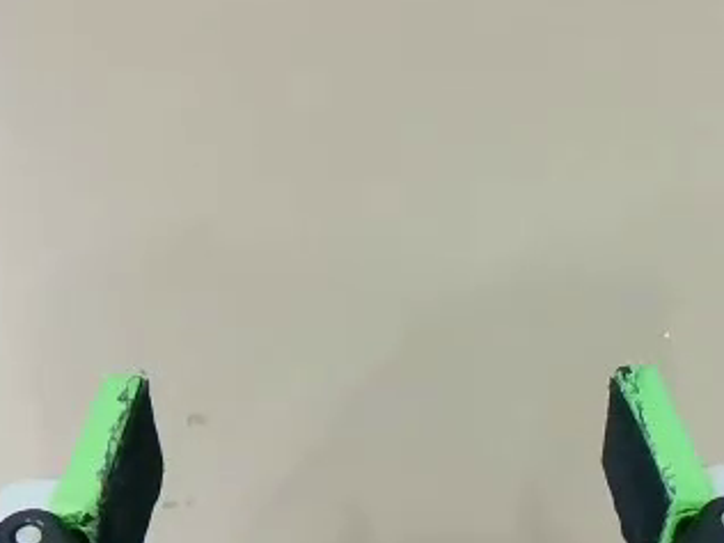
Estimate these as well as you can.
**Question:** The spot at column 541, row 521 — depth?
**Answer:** 18.5 inches or so.

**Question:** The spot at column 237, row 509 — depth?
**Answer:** 19.8 inches or so.

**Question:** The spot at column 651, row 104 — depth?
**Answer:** 19.1 inches or so.

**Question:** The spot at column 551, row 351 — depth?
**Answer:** 18.9 inches or so.

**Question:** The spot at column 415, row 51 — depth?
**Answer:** 20.3 inches or so.

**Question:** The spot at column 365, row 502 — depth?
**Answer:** 19.2 inches or so.

